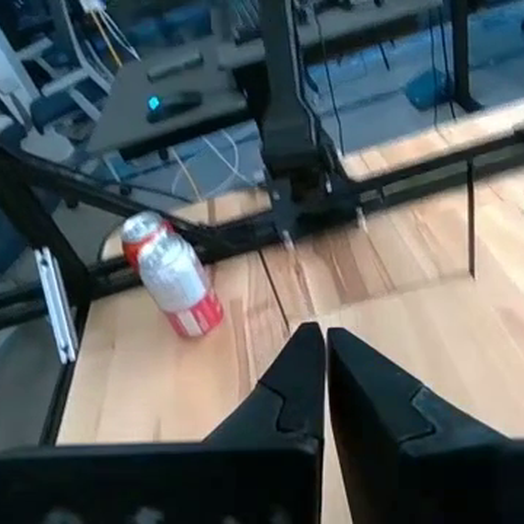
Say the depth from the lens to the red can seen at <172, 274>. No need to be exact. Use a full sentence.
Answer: The red can seen at <172, 274> appears at a camera distance of 52 cm.
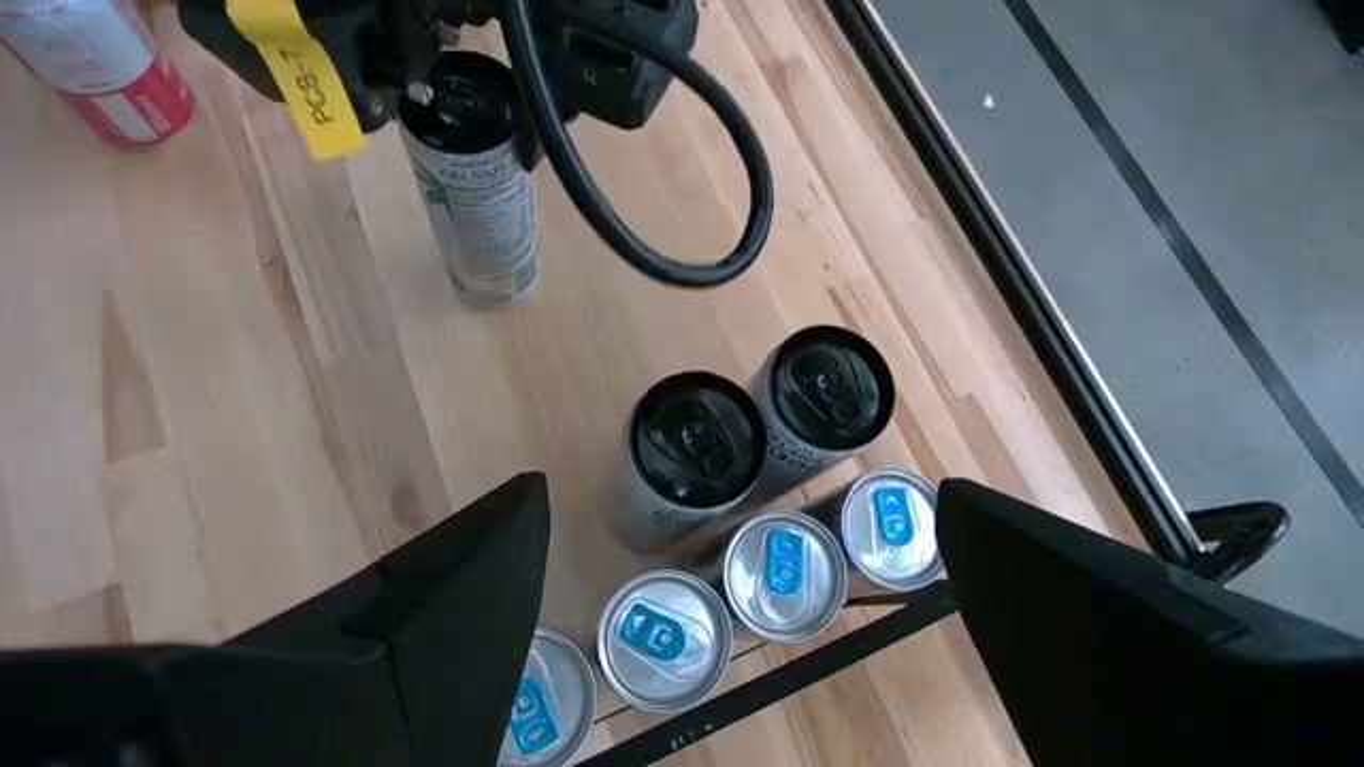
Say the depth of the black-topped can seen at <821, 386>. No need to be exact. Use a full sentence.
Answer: The black-topped can seen at <821, 386> appears at a camera distance of 29 cm.
